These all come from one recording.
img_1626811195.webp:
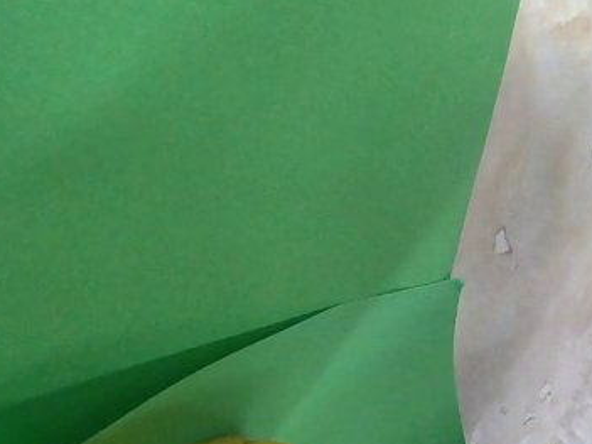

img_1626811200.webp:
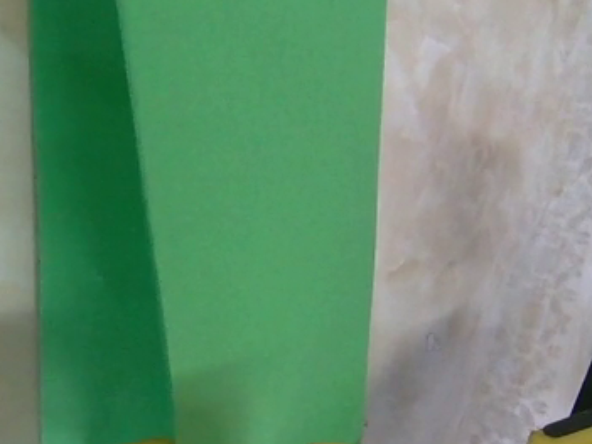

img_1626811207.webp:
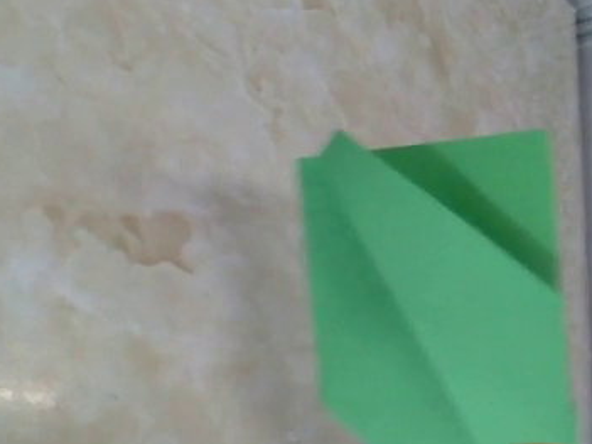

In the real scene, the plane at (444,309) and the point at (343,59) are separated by 9.1 inches, point to point.
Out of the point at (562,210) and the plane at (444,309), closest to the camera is the plane at (444,309).
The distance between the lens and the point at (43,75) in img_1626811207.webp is 10.0 inches.
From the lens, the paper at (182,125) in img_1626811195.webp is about 2.7 inches away.
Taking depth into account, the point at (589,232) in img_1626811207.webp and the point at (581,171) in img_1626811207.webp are 2.8 inches apart.
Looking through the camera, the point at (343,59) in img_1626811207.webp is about 16.6 inches away.
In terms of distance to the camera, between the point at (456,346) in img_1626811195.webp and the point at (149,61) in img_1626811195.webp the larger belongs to the point at (456,346) in img_1626811195.webp.
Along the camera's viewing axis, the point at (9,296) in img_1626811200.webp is 3.5 inches out.
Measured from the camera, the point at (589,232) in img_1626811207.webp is 31.2 inches away.
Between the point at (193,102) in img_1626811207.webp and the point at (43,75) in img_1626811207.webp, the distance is 3.1 inches.
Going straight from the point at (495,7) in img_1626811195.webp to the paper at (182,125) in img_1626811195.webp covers 2.6 inches.
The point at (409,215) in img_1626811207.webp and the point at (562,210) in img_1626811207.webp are 21.3 inches apart.
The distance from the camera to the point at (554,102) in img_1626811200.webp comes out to 12.4 inches.
